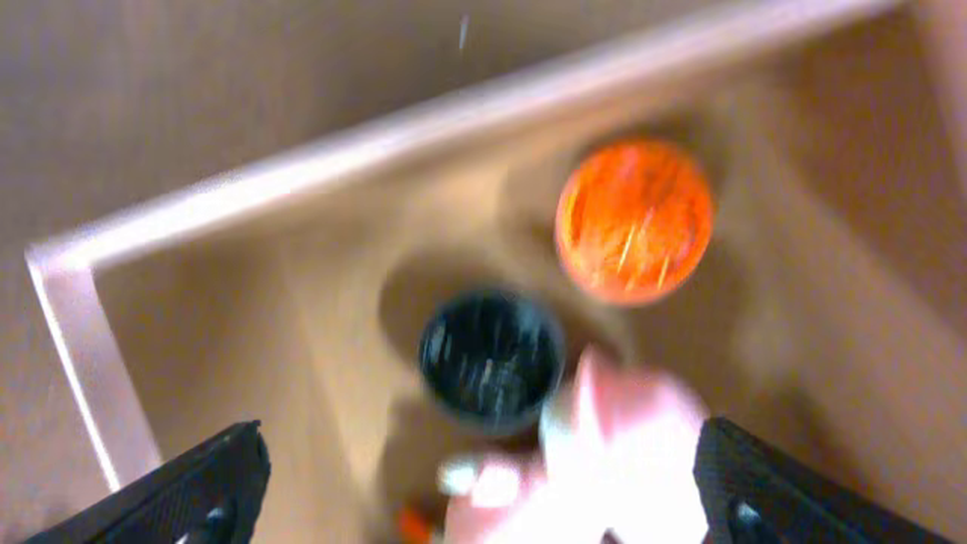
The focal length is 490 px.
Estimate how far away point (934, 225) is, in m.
0.182
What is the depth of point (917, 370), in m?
0.187
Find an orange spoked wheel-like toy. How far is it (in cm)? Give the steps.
Location: (632, 228)
Endpoints: (634, 141), (634, 304)
Size in pixels = 304 - 141 = 163 px
True size ~ 5.6 cm
Distance = focal length * true size / size in pixels = 490 * 5.6 / 163 = 16.8 cm
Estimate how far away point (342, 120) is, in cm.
19.3
